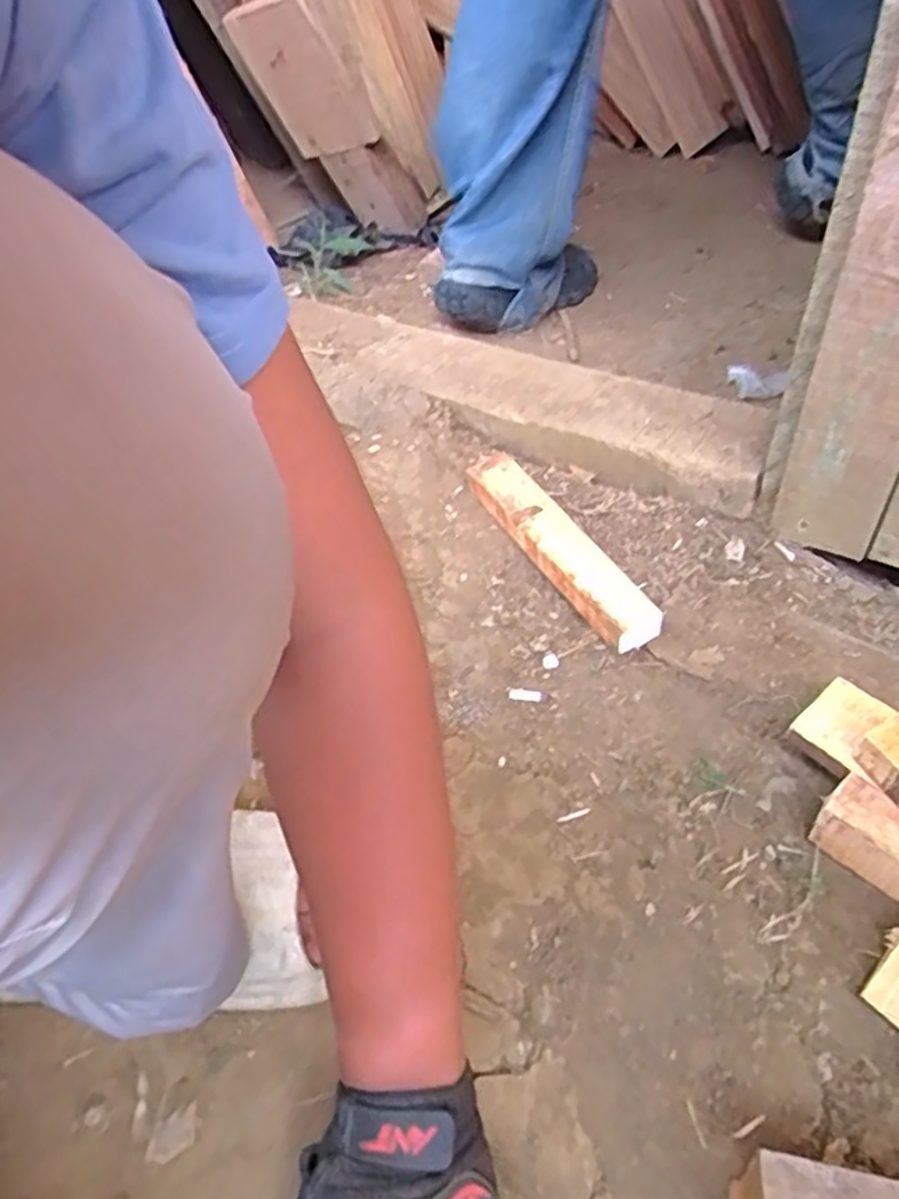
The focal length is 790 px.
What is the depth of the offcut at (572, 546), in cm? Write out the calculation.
Edge pixels: (474, 464), (650, 643)
True size ≈ 24.2 cm
Size in the image = sqrt((650 - 474)^2 + (643 - 464)^2) = 251 px
Distance = focal length * true size / size in the image = 790 * 24.2 / 251 = 76.2 cm
